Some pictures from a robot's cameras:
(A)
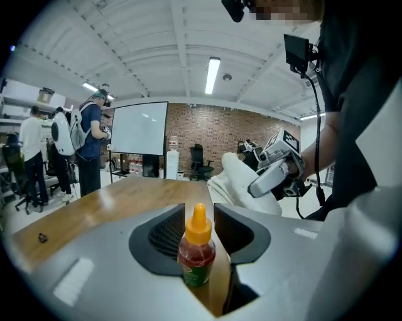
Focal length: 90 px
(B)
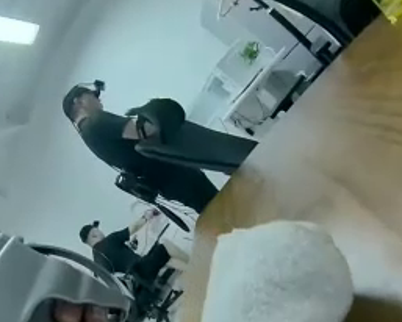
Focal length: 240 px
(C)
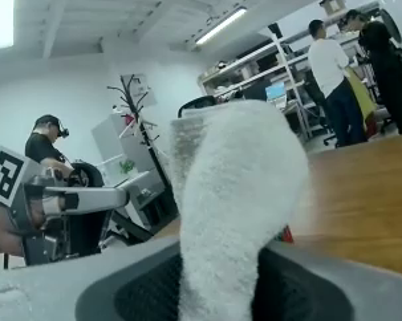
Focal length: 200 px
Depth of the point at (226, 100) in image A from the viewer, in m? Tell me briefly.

Approximately 3.07 m.

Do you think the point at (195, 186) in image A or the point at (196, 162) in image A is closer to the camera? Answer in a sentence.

The closer one is the point at (195, 186) in image A.

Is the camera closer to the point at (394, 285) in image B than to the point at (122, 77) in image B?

yes

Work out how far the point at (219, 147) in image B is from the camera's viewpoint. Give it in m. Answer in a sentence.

That's 0.86 m.

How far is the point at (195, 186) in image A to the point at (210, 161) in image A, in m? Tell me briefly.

Around 2.51 m.

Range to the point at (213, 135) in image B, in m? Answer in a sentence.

It's 1.00 m away.

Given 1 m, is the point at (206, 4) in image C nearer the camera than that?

no

